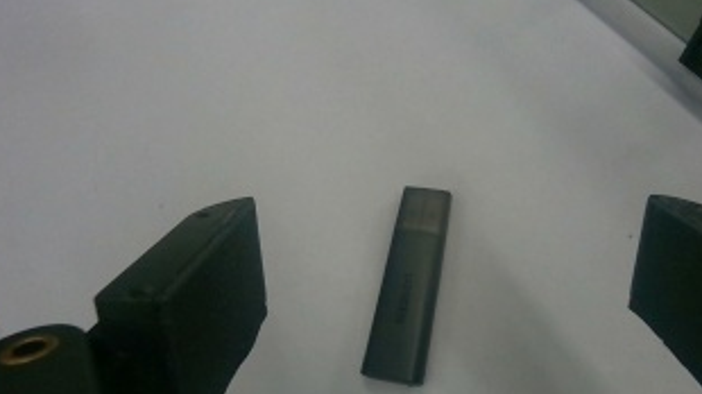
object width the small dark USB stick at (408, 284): 0.6in
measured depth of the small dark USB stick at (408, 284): 5.8in
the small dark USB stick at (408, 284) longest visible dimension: 2.4in
